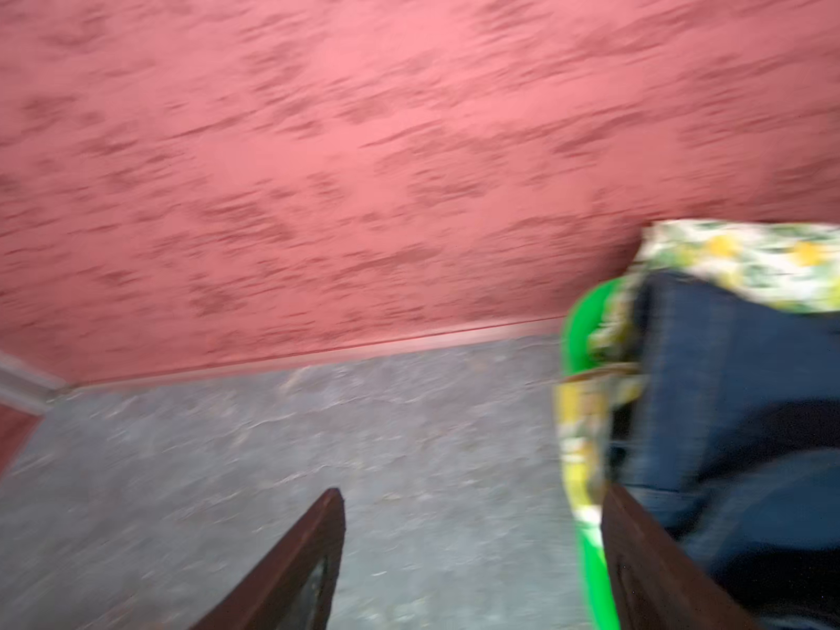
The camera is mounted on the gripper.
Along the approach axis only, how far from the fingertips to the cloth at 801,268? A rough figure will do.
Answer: 18 cm
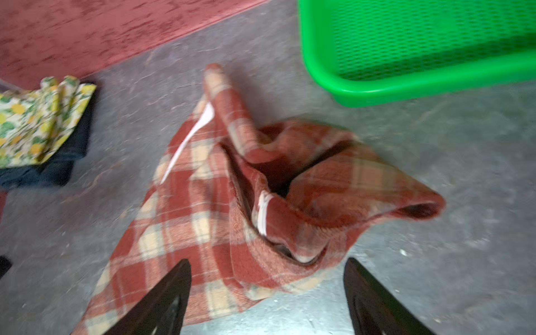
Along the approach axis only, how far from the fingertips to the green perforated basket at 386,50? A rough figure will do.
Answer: 25 cm
